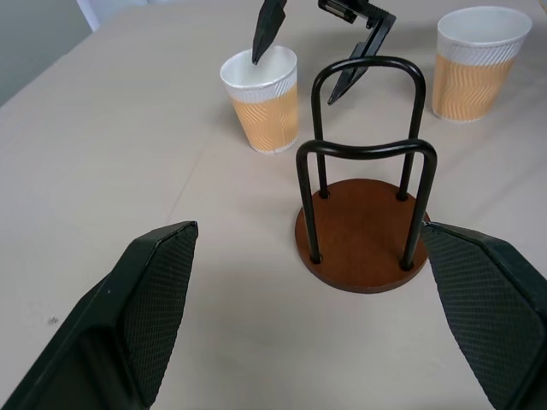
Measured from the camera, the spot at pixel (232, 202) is 12.7 in away.
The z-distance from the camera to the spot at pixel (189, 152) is 15.1 in.
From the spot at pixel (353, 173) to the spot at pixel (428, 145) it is 6.3 in.
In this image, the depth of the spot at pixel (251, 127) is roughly 13.1 in.
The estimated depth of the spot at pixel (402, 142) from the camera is 6.2 in.
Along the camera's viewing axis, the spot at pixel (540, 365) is 2.4 in out.
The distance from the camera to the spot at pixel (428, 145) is 6.3 in.
